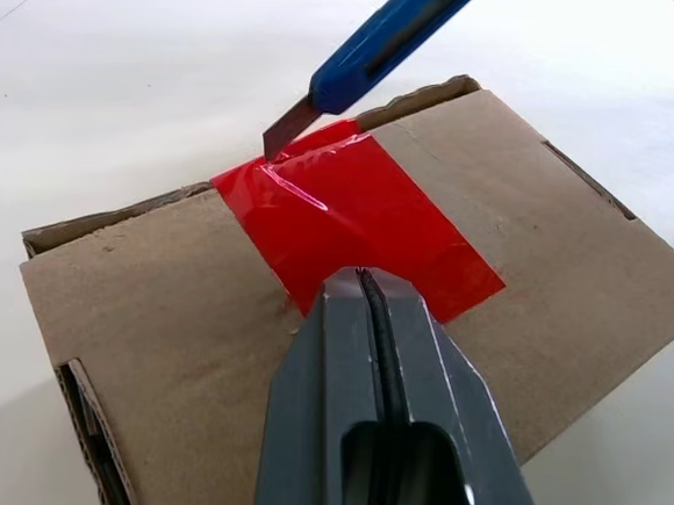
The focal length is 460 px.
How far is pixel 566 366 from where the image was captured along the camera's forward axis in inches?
3.98

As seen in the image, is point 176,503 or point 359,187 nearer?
point 176,503

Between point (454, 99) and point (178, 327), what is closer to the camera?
point (178, 327)

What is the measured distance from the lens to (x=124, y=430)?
8.4 centimetres

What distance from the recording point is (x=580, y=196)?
134 millimetres

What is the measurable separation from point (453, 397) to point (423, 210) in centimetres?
7.1

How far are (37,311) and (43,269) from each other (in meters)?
0.010

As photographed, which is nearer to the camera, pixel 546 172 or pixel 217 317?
pixel 217 317

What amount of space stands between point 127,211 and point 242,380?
5.6 centimetres

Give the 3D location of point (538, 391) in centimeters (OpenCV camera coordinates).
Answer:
(4.3, 3.0, 9.7)

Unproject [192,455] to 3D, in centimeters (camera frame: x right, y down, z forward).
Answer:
(-2.7, 3.8, 8.3)

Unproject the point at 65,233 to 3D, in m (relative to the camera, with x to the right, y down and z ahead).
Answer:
(-0.068, -0.005, 0.112)

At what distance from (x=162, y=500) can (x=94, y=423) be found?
0.021m

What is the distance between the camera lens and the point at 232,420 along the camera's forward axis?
0.087 meters

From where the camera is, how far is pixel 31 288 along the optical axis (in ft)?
0.325

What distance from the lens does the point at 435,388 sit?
0.204ft

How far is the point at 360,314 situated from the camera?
7.6cm

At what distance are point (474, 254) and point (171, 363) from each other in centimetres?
7.7

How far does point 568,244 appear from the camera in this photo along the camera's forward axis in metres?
0.123

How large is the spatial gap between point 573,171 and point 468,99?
4.2 centimetres

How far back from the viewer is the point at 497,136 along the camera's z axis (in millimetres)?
145
